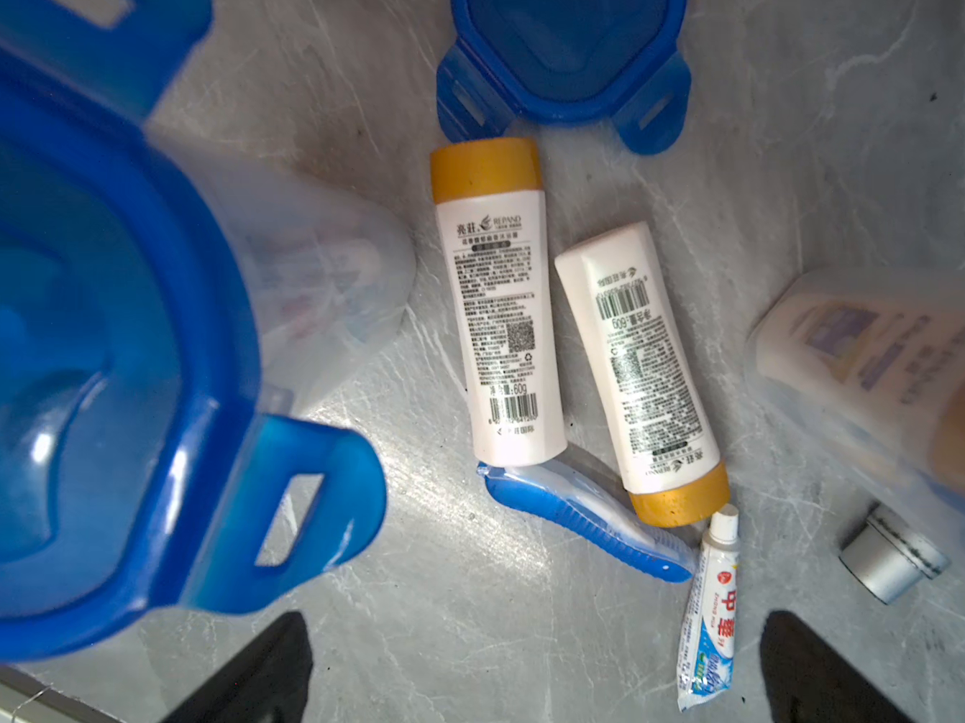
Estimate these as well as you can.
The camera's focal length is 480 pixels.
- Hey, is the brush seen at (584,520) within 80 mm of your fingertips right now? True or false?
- false
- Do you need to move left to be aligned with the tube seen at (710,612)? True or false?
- false
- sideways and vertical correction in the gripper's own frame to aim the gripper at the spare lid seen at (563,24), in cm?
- The alignment correction needed for the spare lid seen at (563,24) in the gripper's own frame is 0.9 cm to the right and 11.2 cm up.
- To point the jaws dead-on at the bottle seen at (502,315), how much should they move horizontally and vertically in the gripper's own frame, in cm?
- The sideways and vertical offset from the gripper's axis to the bottle seen at (502,315) is 1.4 cm to the left and 2.0 cm up.
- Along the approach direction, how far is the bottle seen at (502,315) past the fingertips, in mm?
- 111 mm or so.
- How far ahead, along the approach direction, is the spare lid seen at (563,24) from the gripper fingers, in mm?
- Roughly 150 mm.
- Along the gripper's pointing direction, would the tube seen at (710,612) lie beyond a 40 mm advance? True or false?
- true
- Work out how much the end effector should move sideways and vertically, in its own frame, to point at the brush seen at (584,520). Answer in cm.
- To line the gripper up with the brush seen at (584,520) in its own frame, it should move 2.1 cm to the right and 6.8 cm down.
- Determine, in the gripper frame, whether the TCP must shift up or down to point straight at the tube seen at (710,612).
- In gripper coordinates, pointing straight at the tube seen at (710,612) requires the gripper to move down.
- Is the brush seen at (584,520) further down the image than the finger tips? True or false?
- False.
